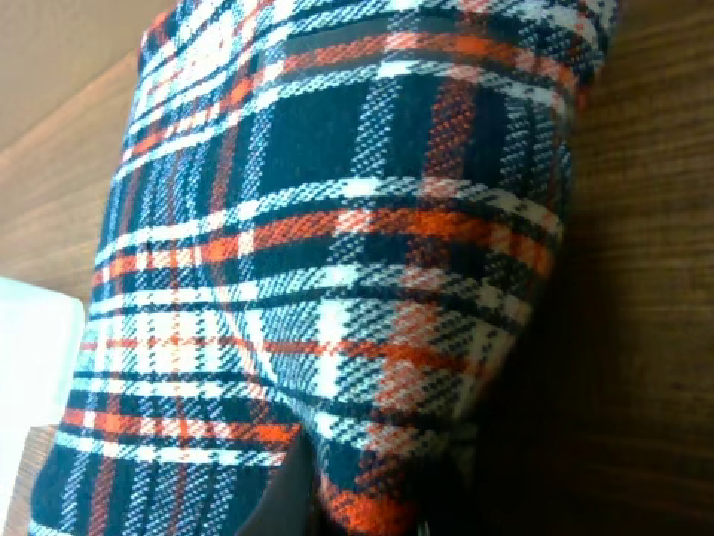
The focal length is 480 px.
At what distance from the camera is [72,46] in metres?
0.34

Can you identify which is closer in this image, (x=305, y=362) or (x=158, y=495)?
(x=305, y=362)

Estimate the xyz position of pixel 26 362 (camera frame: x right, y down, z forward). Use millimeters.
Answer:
(-169, 48, 253)

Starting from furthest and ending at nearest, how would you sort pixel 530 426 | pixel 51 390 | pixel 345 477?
pixel 51 390, pixel 530 426, pixel 345 477

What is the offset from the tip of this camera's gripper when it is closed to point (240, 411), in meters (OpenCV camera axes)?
(-0.028, -0.004, 0.008)

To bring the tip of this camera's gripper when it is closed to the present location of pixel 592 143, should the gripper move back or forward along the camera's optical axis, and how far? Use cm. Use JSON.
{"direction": "forward", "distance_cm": 2.0}

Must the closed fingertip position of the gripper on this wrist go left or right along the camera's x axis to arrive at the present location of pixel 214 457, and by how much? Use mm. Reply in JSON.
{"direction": "left", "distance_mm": 34}

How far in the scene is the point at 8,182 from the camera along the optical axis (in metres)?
0.44

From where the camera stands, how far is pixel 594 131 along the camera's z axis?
0.12 m

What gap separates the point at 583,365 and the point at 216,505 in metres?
0.08

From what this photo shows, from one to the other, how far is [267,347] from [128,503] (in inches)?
2.35

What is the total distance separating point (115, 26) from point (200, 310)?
0.976 ft

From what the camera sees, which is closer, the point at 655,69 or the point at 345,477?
the point at 345,477

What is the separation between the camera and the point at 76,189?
0.32 meters

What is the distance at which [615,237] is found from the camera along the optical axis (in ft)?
0.35

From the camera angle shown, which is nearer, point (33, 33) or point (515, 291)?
point (515, 291)

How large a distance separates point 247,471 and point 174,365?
2.9cm

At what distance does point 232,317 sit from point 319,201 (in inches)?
1.29

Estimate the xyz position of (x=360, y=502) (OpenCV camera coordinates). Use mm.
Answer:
(1, 34, 69)

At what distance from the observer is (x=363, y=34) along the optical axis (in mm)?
84

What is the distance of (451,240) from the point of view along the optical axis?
0.07 m

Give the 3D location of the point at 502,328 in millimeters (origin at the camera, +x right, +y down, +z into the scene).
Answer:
(23, 10, 76)

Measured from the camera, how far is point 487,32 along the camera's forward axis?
7.9 centimetres

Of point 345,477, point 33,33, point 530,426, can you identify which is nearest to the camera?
point 345,477

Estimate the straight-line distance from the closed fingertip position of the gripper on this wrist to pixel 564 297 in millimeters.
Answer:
54

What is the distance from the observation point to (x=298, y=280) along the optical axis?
82 millimetres

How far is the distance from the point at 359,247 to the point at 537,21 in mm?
50
